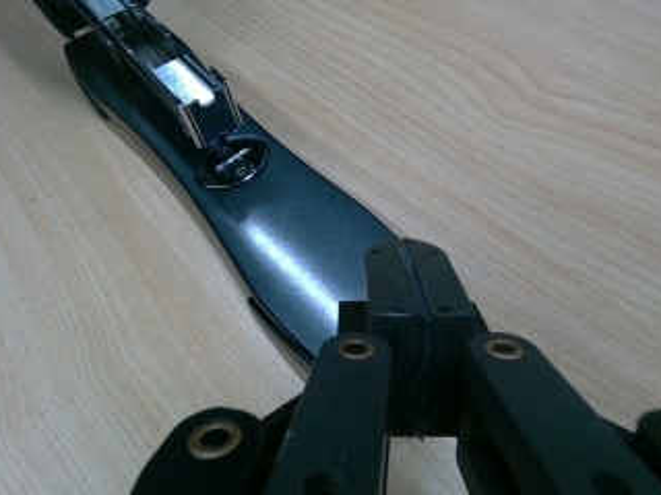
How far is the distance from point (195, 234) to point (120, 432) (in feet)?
0.232

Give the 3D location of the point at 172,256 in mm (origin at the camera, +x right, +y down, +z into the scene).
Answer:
(-57, 3, 167)

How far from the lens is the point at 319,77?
216 millimetres

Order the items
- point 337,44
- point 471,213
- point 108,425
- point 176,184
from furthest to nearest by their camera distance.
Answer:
point 337,44, point 176,184, point 471,213, point 108,425

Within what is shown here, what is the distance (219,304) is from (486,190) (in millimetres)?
104

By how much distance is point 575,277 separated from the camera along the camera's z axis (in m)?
0.140

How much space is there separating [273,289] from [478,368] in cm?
8.4

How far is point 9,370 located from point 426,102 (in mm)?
185

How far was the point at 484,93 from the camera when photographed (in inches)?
7.66

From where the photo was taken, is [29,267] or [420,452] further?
[29,267]

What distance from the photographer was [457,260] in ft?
0.493

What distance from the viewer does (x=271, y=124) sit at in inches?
7.91

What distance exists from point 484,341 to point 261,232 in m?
0.096

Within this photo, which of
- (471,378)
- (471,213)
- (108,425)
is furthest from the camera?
(471,213)

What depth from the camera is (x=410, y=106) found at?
196 mm

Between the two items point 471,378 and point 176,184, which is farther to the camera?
point 176,184

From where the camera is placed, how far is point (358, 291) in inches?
4.93

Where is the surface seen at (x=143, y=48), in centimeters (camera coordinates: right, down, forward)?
(-6.9, -7.4, 17.1)

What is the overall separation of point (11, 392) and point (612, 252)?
19.9 cm

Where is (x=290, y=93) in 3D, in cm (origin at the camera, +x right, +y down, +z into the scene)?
(-1.8, -7.2, 21.1)

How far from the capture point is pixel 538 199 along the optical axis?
0.523ft

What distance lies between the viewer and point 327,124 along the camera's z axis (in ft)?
0.644

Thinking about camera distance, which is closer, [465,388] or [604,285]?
[465,388]
